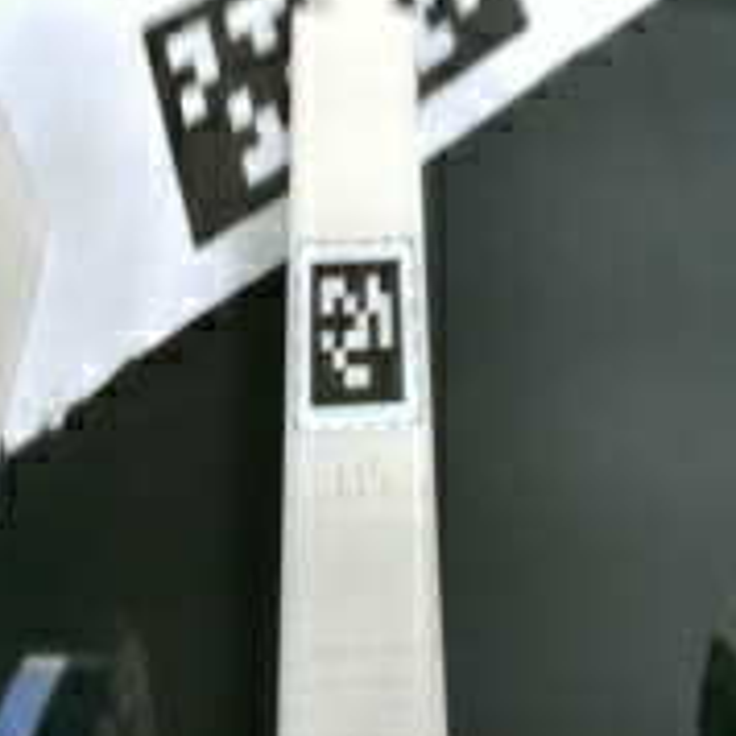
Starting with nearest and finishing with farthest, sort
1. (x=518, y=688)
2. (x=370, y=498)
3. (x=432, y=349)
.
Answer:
(x=370, y=498) < (x=518, y=688) < (x=432, y=349)

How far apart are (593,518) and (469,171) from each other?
0.064 m

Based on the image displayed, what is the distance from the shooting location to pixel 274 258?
0.177 meters

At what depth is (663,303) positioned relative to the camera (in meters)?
0.174

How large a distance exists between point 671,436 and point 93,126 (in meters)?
0.164

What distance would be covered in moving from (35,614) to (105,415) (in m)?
0.030

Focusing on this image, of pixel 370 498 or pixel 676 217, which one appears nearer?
pixel 370 498

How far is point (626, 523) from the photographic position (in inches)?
6.20

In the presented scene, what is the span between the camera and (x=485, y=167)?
18.5cm

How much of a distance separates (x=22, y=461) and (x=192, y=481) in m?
0.041

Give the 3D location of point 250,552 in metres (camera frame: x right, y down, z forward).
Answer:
(-0.028, 0.024, 0.155)

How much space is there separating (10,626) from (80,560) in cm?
1.6

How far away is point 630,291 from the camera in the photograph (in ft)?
0.573

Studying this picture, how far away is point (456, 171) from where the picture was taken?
0.185 m

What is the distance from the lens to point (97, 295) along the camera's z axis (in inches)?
6.81

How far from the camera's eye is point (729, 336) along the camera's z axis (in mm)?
171

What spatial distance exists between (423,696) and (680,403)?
90 mm

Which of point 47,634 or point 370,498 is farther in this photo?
point 47,634

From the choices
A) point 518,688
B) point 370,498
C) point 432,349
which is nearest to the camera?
point 370,498

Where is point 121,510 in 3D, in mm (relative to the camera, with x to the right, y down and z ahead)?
(-58, 19, 158)

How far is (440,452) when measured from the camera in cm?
16.2

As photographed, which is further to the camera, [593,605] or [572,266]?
[572,266]

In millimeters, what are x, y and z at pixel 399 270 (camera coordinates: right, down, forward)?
(7, -12, 140)
